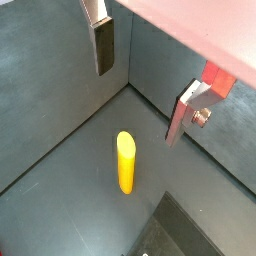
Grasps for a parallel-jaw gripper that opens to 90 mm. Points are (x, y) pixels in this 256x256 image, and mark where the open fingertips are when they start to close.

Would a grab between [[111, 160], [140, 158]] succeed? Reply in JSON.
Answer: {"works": true}

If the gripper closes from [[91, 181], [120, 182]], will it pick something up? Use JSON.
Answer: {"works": false, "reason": "finger_hits_object"}

